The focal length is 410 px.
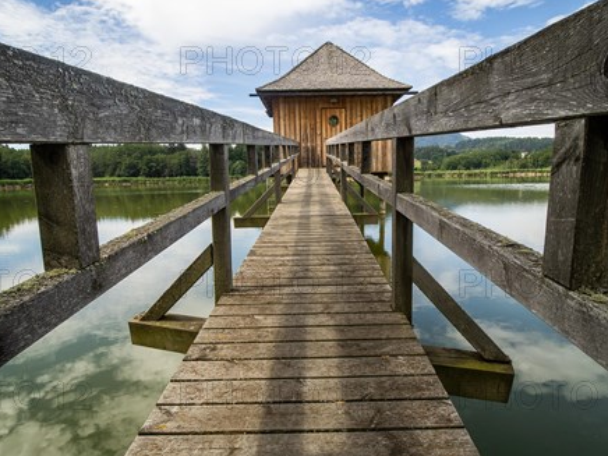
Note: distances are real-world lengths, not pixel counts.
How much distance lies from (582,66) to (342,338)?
1.99m

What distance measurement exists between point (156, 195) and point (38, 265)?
64.2ft

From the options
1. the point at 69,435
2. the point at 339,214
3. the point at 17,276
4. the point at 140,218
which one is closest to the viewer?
the point at 69,435

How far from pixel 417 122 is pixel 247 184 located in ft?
9.63

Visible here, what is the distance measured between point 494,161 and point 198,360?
56.4 metres

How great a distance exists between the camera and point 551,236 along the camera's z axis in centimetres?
99

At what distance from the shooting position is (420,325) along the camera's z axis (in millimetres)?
7064

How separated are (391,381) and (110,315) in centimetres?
743

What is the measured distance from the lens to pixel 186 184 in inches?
1751

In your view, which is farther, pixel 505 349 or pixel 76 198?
pixel 505 349

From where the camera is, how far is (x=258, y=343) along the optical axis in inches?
96.8

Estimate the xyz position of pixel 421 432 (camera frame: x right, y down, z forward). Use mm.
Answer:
(470, 815, 1576)

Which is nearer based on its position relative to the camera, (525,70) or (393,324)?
(525,70)

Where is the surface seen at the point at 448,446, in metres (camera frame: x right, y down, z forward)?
(0.55, 0.83, 1.49)

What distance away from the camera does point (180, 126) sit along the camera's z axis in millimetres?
2048

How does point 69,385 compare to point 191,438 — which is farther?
point 69,385

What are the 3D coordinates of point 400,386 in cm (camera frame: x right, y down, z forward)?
(47, 76, 191)

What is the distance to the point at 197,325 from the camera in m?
3.93

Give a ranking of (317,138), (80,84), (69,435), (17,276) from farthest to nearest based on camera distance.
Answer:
(317,138) > (17,276) > (69,435) > (80,84)

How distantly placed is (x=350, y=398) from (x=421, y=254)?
11553mm

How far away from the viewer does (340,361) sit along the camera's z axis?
7.18ft

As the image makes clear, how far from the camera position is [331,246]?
192 inches

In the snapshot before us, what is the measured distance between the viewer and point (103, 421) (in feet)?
15.8
